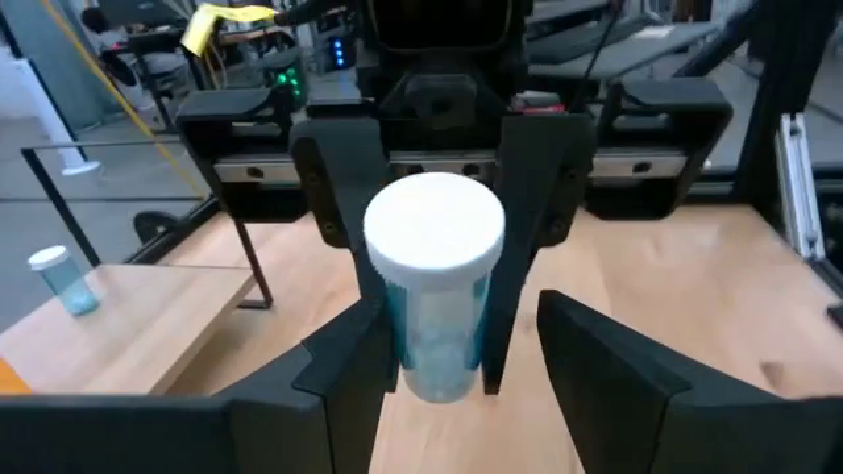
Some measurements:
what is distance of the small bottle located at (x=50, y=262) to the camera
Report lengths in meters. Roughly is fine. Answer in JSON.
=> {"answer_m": 0.35}
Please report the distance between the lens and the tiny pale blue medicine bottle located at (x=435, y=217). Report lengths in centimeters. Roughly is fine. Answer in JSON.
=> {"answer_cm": 8}
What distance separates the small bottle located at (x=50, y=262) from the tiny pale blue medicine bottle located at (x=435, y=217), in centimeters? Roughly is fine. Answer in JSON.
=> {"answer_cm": 42}
